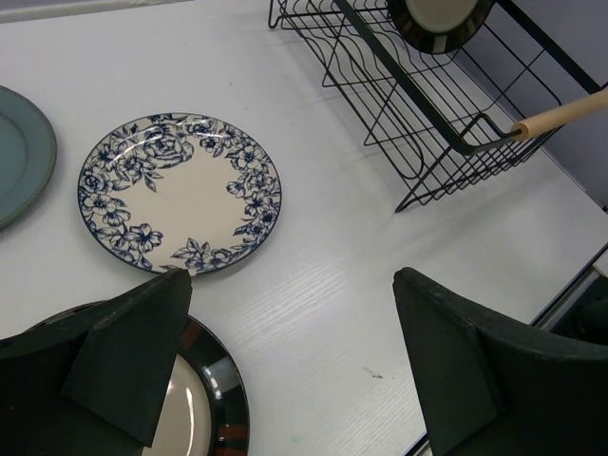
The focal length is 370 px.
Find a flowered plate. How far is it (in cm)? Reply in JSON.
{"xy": [180, 189], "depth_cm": 42.6}
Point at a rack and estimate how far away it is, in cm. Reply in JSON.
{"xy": [444, 121], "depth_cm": 37.3}
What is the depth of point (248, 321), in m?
0.38
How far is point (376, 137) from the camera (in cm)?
56.3
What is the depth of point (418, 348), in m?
0.12
